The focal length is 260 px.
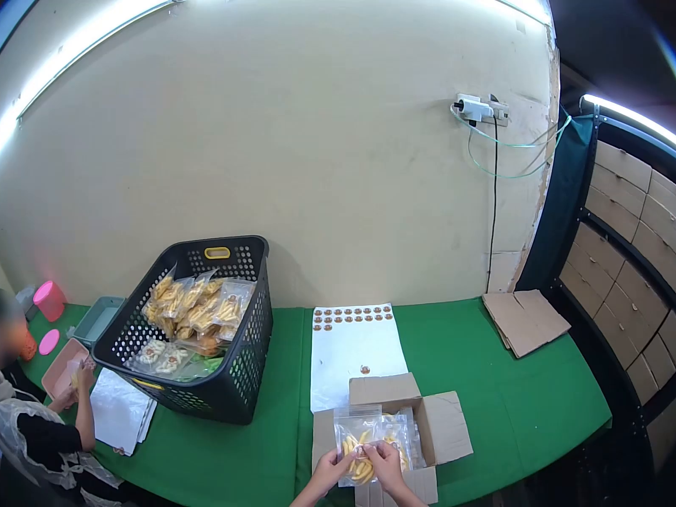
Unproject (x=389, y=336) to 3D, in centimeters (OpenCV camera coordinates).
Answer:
(19.2, 30.3, 90.6)

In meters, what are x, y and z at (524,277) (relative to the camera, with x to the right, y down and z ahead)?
(0.920, 0.114, 1.028)

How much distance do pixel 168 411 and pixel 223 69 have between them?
108.8 centimetres

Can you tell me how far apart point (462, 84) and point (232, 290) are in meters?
0.946

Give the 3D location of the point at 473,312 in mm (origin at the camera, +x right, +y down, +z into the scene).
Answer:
(577, 245, 974)

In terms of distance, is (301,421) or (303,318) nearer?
(301,421)

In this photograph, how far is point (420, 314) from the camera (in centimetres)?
100.1

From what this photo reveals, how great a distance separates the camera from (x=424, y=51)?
559mm

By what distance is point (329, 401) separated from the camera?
683 mm

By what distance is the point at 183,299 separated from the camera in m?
0.697

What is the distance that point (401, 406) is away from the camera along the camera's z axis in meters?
0.625

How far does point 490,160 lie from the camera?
708mm

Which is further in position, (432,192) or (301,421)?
(432,192)

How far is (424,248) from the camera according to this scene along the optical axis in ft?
2.999

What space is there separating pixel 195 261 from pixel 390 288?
0.767 m

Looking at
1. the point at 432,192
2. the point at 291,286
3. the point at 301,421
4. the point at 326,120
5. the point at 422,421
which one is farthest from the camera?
the point at 291,286

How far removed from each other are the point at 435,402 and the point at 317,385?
36.6 centimetres

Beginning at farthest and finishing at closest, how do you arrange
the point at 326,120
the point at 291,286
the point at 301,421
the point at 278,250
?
the point at 291,286 → the point at 278,250 → the point at 326,120 → the point at 301,421

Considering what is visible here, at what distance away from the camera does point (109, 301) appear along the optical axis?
99.4 cm

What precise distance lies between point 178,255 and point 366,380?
76.8 cm

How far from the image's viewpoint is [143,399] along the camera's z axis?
599 mm

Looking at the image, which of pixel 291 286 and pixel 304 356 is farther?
pixel 291 286

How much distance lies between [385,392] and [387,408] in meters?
0.057
